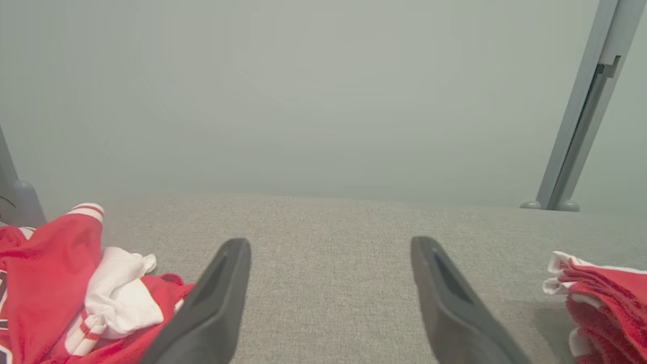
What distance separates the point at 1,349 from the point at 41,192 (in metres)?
0.685

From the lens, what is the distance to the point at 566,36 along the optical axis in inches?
24.84

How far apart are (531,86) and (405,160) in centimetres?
23.6

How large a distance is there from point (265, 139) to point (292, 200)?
0.907 ft

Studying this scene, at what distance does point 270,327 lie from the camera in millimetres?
266

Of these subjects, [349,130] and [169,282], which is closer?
[169,282]

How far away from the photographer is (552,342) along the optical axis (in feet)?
0.833

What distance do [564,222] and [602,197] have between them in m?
0.429

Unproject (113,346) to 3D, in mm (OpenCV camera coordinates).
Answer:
(-116, 90, 216)

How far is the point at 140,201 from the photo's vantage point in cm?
46.2

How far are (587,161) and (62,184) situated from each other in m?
0.977

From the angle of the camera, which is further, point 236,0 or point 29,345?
point 236,0

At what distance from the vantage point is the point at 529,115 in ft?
2.242

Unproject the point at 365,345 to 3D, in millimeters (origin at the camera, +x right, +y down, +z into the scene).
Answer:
(27, 106, 251)

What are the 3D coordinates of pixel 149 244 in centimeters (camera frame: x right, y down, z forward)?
(-15.8, 5.7, 36.7)

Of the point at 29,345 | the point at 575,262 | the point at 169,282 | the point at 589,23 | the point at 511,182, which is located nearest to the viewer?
the point at 29,345

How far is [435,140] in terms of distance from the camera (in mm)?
707

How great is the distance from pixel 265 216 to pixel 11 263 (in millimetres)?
215

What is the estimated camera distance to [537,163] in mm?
719

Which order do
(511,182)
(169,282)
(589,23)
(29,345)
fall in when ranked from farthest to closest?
(511,182)
(589,23)
(169,282)
(29,345)

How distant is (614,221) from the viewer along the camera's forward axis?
1.389ft

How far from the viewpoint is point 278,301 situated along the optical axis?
0.951 ft

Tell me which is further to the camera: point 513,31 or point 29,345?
point 513,31
